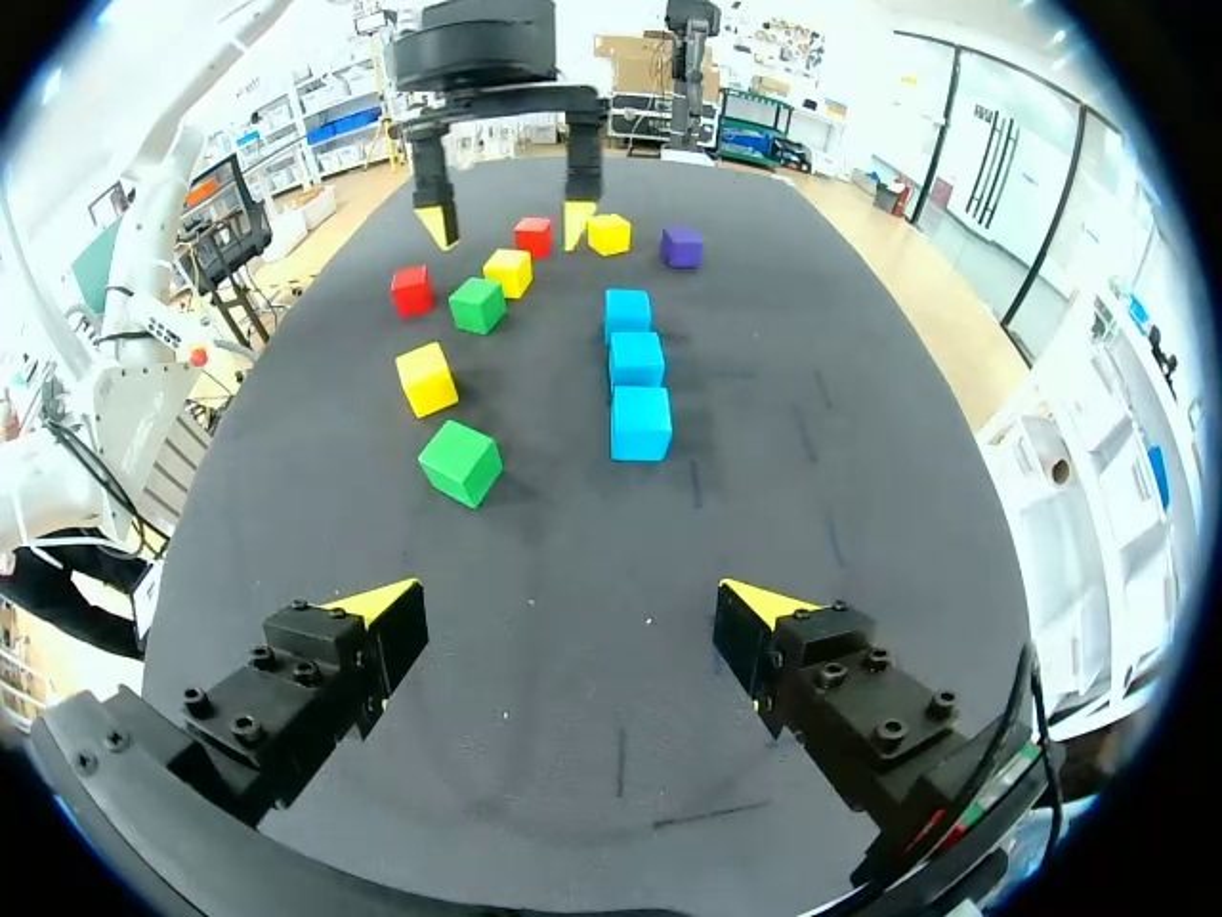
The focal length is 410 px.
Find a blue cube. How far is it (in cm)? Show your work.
Location: (638, 409)
Opposite edges: (641, 388), (641, 461)
Apparent size = 461 - 388 = 73 px
True size ≈ 4.0 cm
Depth = focal length * true size / apparent size = 410 * 4.0 / 73 = 22.5 cm
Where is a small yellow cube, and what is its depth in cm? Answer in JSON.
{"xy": [426, 377], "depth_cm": 22.6}
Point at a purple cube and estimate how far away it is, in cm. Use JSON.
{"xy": [680, 243], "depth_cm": 32.4}
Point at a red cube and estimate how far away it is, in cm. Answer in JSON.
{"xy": [531, 234], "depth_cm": 33.3}
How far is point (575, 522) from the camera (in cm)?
20.8
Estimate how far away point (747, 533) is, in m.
0.202
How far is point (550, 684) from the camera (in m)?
0.161
